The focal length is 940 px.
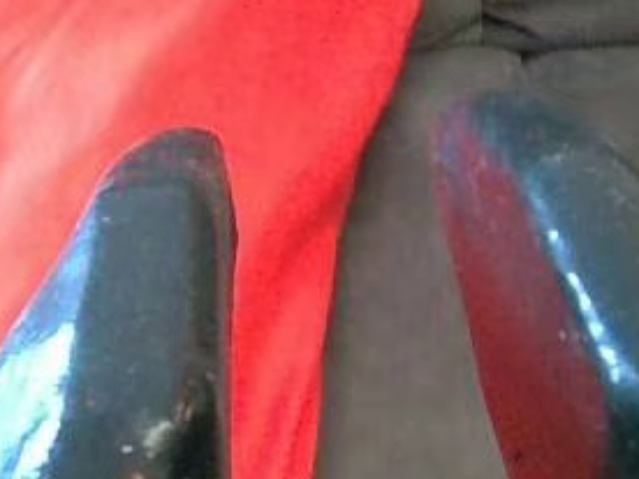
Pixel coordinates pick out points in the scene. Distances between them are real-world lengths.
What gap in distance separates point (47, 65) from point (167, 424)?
392mm

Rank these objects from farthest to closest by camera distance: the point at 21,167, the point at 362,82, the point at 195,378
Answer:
the point at 362,82 → the point at 21,167 → the point at 195,378

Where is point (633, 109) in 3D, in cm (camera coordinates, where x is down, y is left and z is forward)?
(-7.8, -18.5, 57.1)

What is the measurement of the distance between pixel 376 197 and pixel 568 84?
0.18 meters

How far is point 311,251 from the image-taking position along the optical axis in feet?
1.30

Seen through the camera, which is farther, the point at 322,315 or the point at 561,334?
the point at 322,315

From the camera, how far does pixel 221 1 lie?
0.45m

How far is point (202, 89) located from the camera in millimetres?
409

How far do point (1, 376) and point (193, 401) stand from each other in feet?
0.05

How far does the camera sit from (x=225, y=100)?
0.41 m

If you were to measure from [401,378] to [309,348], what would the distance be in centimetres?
7.3

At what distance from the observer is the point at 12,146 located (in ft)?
1.25

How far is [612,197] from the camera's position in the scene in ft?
0.23

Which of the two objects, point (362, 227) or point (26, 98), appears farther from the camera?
point (362, 227)

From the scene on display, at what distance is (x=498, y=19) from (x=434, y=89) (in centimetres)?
8.7

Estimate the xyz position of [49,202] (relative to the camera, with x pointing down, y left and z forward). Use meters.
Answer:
(-0.014, 0.105, 0.357)

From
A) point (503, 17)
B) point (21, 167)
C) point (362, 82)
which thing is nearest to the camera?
point (21, 167)

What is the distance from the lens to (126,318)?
62 mm

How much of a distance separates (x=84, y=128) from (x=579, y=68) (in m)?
0.36

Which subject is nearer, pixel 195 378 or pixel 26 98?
pixel 195 378

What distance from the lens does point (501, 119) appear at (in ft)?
0.27

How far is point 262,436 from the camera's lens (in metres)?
0.32

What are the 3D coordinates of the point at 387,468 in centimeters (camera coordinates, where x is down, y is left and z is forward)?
(9.1, -2.7, 38.5)
